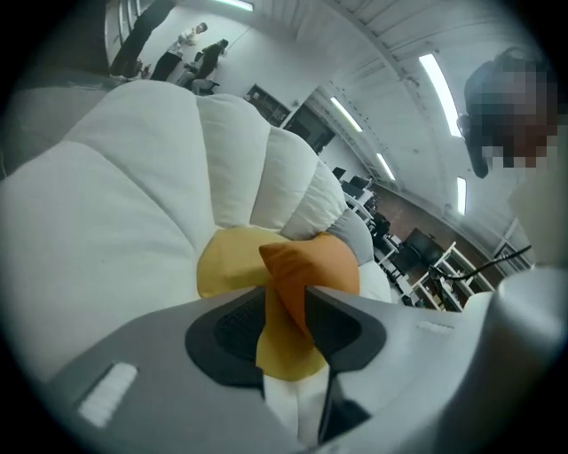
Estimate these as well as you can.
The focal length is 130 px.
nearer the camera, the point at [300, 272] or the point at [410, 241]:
The point at [300, 272]
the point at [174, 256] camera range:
4.2 in
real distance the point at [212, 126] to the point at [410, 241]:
200.3 in
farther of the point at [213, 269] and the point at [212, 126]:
The point at [212, 126]
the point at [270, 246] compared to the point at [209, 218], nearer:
The point at [270, 246]
